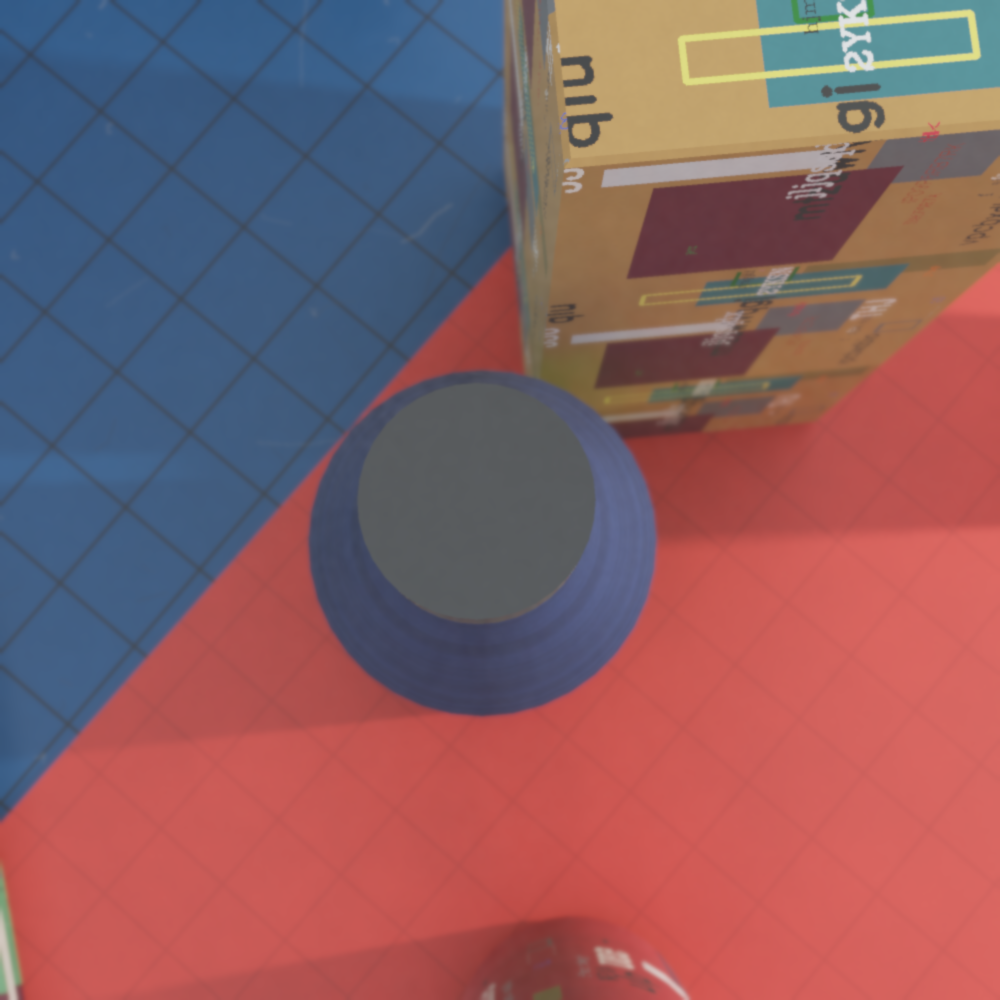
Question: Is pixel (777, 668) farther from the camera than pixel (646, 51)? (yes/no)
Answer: yes

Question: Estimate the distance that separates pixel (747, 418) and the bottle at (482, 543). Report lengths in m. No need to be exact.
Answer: Approximately 0.16 meters.

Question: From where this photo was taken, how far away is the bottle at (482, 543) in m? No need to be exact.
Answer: Roughly 0.18 meters from the viewpoint.

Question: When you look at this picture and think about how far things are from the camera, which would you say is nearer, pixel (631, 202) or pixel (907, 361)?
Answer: Pixel (631, 202) is closest.

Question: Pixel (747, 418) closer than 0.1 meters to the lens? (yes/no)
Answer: no

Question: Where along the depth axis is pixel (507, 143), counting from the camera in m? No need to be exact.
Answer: The depth is 0.32 meters.

